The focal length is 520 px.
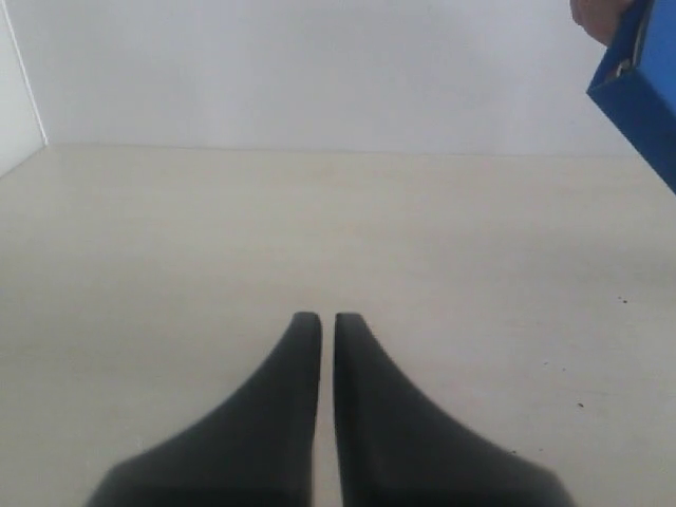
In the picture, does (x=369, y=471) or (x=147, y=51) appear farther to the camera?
(x=147, y=51)

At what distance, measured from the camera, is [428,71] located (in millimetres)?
656

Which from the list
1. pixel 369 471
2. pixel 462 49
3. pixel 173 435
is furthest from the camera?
pixel 462 49

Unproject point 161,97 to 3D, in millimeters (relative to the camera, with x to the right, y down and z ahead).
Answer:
(-237, -180, 710)

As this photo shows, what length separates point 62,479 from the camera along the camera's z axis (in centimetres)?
31.6

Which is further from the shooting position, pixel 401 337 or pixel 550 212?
pixel 550 212

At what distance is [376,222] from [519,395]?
0.828 feet

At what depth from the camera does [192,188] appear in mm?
647

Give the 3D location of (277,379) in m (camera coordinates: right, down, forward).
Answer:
(-0.010, 0.024, 0.085)

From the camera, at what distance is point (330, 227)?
22.01 inches

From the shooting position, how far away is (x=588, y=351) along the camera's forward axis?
0.39 meters

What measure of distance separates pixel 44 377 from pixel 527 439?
1.116ft

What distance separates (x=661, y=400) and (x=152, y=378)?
354 mm

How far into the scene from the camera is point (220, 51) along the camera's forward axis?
666mm

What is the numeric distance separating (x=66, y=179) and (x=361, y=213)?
15.54 inches

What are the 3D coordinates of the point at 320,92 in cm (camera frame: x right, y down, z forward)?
(-2.0, -18.1, 68.4)

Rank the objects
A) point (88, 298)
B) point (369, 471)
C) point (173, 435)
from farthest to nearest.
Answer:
point (88, 298), point (173, 435), point (369, 471)

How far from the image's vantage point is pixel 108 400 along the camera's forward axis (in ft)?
1.20

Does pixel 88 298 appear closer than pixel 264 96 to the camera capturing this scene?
Yes

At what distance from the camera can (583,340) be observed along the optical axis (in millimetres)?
404

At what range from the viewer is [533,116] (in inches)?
26.61

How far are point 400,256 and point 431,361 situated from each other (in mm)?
141

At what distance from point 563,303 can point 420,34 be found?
1.198ft
